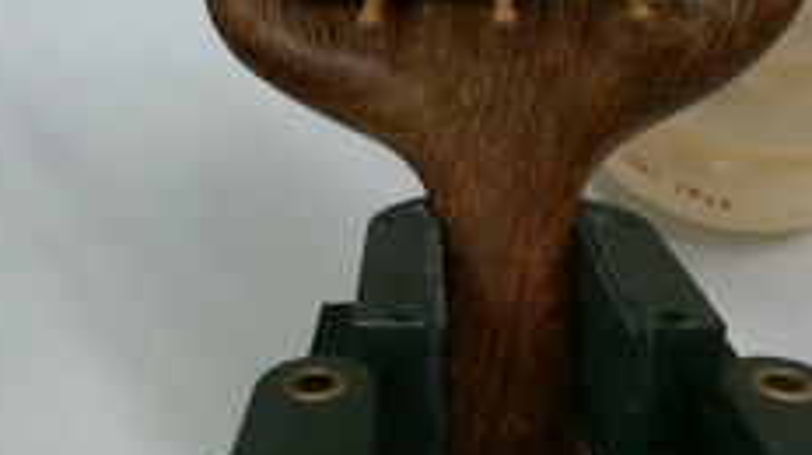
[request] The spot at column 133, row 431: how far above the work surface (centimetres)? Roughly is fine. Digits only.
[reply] 0
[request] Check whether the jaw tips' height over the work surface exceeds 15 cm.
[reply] no
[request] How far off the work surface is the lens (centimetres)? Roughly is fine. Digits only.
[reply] 18
